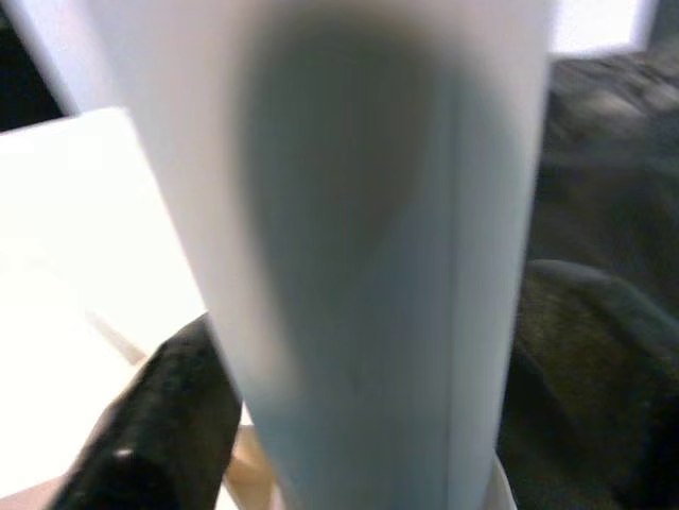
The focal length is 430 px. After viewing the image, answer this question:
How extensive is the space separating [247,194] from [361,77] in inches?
0.82

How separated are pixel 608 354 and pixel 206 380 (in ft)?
0.20

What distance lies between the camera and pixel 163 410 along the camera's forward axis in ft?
0.20

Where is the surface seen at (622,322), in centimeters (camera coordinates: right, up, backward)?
(4.3, -1.1, -6.5)

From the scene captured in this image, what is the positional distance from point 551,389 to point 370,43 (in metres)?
0.07

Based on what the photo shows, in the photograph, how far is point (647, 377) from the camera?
0.06 metres

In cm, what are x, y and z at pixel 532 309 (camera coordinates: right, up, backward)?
(3.3, -1.0, -7.4)

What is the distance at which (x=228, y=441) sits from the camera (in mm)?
76

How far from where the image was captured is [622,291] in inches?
2.81

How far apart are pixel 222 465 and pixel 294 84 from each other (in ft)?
0.21

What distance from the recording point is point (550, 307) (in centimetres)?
7.3

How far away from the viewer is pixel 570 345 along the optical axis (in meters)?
0.07

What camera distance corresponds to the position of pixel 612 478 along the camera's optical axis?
64mm

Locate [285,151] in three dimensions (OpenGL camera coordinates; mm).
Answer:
(-6, 12, -51)

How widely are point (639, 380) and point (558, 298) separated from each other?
0.02 m

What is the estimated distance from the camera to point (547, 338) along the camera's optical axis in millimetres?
72

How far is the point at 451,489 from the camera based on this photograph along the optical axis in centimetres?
7.5

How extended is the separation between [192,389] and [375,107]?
0.159ft
